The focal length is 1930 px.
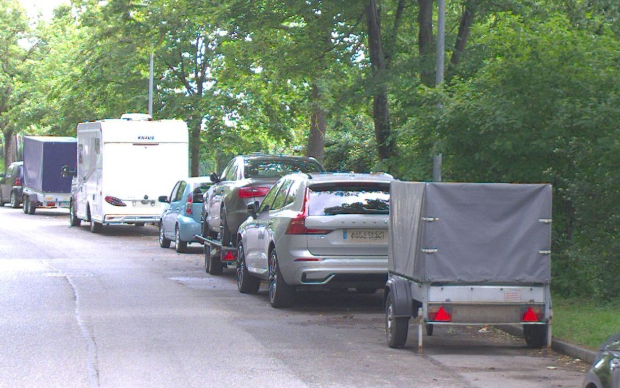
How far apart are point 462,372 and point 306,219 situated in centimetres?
651

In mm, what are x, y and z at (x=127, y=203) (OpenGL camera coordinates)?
(-4448, -237, -46957)

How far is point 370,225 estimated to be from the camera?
2263 centimetres

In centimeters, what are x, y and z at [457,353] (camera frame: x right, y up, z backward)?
(136, -145, -1774)

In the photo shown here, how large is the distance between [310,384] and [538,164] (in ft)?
29.7

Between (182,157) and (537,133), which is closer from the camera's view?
(537,133)

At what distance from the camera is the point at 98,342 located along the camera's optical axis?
60.8ft

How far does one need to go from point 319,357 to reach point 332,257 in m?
5.41

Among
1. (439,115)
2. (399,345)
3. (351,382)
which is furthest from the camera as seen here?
(439,115)

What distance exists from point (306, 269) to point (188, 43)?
36.5m

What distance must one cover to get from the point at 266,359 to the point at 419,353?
166 cm

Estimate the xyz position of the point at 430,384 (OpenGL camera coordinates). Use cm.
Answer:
(95, -148, -1520)

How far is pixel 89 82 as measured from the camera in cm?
6079

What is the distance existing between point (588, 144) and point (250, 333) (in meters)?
5.61

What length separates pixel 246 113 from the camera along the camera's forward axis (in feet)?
204

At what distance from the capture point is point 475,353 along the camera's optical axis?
17815mm

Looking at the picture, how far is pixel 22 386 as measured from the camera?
1454cm

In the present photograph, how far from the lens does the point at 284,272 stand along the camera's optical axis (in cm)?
2397

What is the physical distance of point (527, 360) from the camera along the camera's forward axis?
1721cm

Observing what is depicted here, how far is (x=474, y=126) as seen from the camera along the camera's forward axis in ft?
78.6

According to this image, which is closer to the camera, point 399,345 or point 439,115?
point 399,345

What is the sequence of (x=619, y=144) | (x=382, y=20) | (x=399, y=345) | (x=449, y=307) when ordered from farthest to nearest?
1. (x=382, y=20)
2. (x=619, y=144)
3. (x=399, y=345)
4. (x=449, y=307)

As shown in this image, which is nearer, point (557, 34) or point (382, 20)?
point (557, 34)
